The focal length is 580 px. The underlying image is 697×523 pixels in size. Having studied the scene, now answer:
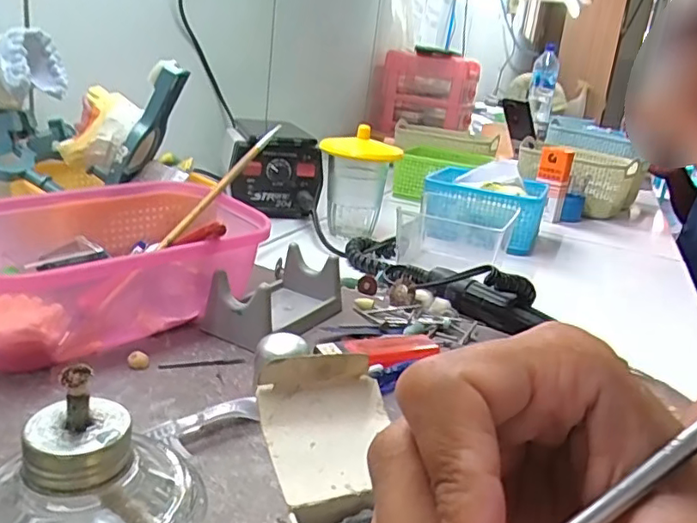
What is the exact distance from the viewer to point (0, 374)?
30.3cm

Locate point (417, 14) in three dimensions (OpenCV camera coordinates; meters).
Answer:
(0.159, -0.570, 1.341)

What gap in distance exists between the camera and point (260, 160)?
626mm

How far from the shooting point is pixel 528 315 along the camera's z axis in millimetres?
422

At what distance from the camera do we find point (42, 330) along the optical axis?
0.984 ft

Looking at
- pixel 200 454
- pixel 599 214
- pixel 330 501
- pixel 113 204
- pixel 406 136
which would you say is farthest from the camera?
pixel 406 136

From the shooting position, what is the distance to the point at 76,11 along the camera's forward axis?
2.123 feet

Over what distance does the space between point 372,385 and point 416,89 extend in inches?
43.15

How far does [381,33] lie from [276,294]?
2.948ft

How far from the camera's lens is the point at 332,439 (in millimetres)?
219

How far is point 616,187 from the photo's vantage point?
0.863m

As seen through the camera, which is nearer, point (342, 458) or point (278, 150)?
point (342, 458)

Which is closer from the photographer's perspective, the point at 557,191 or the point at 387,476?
the point at 387,476

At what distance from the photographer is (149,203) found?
0.440 meters

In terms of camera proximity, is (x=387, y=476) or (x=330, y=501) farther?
(x=330, y=501)

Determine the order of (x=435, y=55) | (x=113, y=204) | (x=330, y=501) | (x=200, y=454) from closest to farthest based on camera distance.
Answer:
(x=330, y=501)
(x=200, y=454)
(x=113, y=204)
(x=435, y=55)

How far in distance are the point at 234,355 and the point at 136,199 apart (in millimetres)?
159

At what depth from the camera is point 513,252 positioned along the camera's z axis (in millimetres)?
624

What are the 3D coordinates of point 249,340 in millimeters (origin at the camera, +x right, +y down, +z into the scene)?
(-61, 49, 359)

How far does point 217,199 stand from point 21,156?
6.56 inches

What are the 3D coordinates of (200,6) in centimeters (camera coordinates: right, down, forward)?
(-27.6, -47.5, 108.3)

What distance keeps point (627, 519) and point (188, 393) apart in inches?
9.18

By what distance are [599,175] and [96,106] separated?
69.3cm
